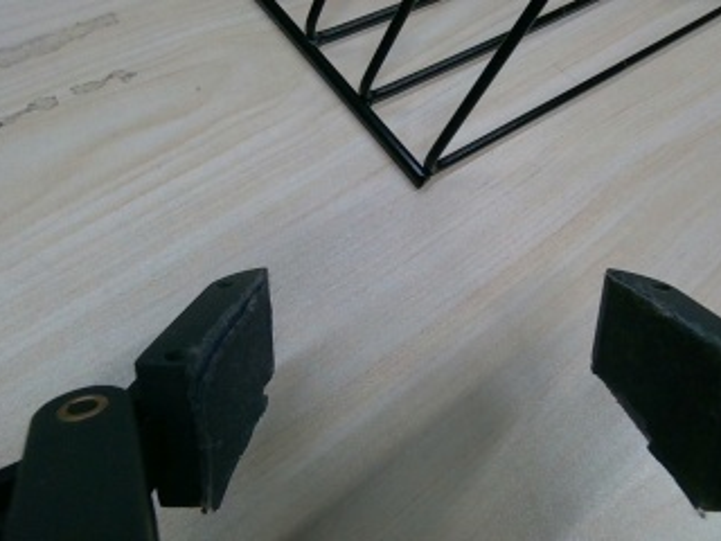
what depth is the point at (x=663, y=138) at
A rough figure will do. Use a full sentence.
As far as I can tell, the point at (x=663, y=138) is 165 millimeters from the camera.
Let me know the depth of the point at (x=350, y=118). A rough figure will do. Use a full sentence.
Along the camera's viewing axis, the point at (x=350, y=118) is 158 millimeters out.
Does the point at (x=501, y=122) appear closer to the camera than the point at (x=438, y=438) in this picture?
Nope
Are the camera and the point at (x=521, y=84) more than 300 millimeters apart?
Nope
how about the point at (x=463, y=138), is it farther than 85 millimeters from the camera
Yep
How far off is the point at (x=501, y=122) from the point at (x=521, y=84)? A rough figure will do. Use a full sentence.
Between the point at (x=521, y=84) and the point at (x=501, y=122), the distance is 21 millimeters.
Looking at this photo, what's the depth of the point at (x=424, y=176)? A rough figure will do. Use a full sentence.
The distance from the camera to the point at (x=424, y=176) comes out to 147 millimeters.
